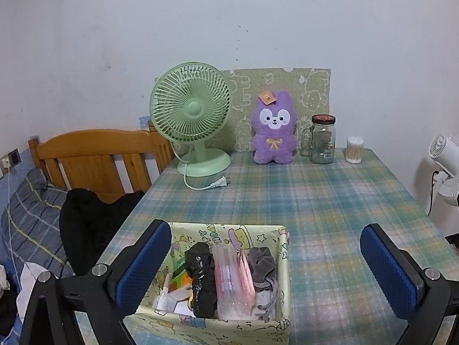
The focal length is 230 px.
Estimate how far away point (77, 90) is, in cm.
70.2
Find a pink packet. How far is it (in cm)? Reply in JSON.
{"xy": [246, 284], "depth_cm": 25.4}
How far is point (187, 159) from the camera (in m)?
0.710
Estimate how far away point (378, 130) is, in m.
0.776
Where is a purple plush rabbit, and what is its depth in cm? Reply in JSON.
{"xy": [272, 129], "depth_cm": 68.0}
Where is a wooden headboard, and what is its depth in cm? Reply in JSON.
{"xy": [95, 159], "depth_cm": 80.3}
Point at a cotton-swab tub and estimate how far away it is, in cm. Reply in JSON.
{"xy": [355, 150], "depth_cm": 67.7}
